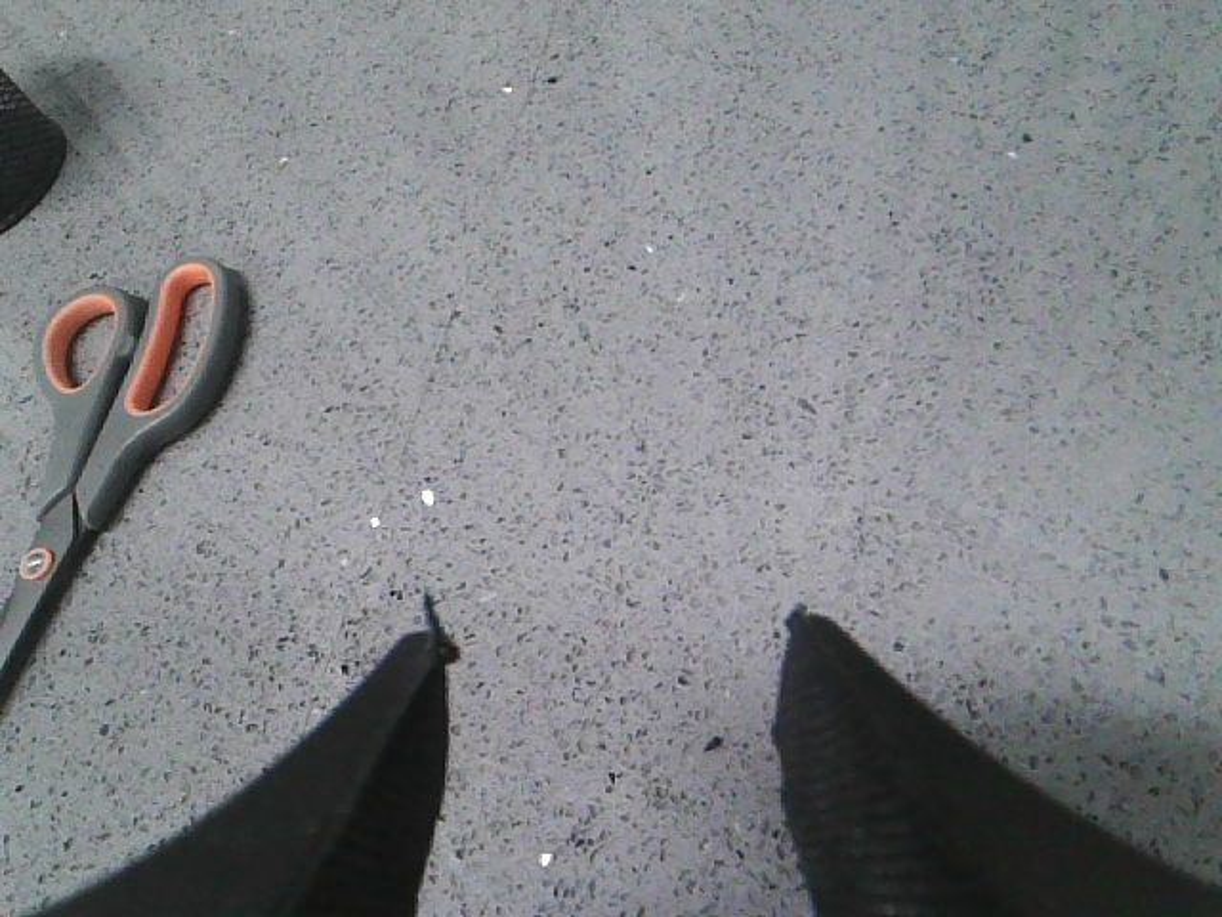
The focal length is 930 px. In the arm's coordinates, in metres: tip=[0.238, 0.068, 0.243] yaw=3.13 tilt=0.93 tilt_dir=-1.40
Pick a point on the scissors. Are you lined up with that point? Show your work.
Scissors: at (111, 421)
Going straight down, the gripper lands at: (753, 842)
Offset right in the picture ≈ -0.197 m
Offset up in the picture ≈ 0.140 m
Picture right, in the arm's axes = (cos(yaw), sin(yaw)) = (cos(3.13), sin(3.13)) = (-1.000, 0.012)
Picture up, in the arm's axes = (-sin(yaw), cos(yaw)) = (-0.012, -1.000)
Move = offset right * picture right + offset up * picture up = -0.197 * (-1.000, 0.012) + 0.140 * (-0.012, -1.000) = (0.195, -0.142) m
New position = tip + move = (0.238, 0.068) + (0.195, -0.142) = (0.433, -0.074) m
Length of the move = sqrt(0.195^2 + (-0.142)^2) = 0.241 m
Lined up (within 0.02 m)? 0.241 >= 0.02, so no
